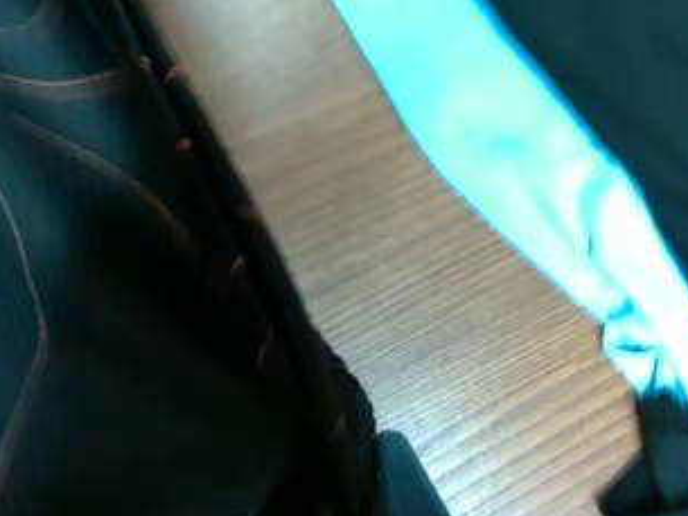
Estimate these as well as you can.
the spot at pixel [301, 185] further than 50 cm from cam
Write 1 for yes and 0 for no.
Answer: 0
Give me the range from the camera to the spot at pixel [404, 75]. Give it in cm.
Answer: 30.5
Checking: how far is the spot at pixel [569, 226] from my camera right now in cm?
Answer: 32.9
